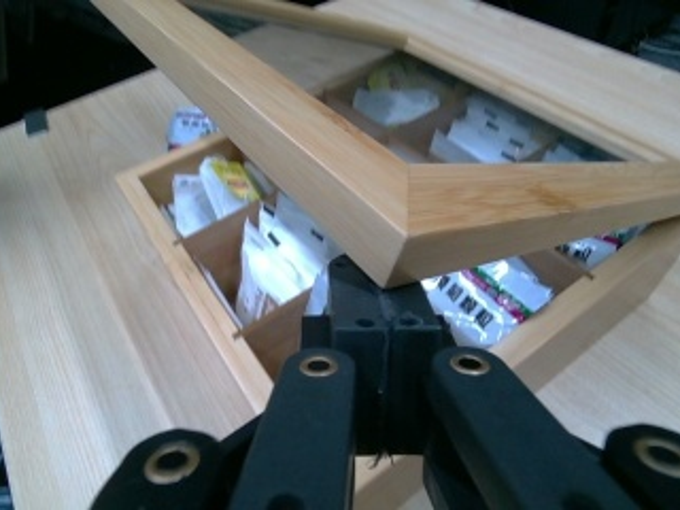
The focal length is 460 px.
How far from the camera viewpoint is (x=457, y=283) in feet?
0.684

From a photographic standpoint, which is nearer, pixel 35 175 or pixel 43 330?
pixel 43 330

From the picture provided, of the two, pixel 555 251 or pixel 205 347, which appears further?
pixel 205 347

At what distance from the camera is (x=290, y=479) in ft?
0.161

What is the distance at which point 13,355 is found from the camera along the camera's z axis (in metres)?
0.286

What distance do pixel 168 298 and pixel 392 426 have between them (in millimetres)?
259

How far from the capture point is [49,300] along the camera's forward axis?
1.030 feet

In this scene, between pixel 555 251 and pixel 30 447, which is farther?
pixel 30 447

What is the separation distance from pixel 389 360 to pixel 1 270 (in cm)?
36.8

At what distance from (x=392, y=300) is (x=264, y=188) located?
0.703ft

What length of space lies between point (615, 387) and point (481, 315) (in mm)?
108

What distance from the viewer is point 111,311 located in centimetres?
30.3

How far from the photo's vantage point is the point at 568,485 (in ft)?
0.158

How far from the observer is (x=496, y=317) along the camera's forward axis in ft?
0.636

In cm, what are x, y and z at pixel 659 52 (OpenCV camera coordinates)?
(120.7, -76.7, 176.0)

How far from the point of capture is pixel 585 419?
0.778 feet

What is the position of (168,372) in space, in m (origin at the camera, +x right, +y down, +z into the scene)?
(-0.101, 0.070, 0.271)
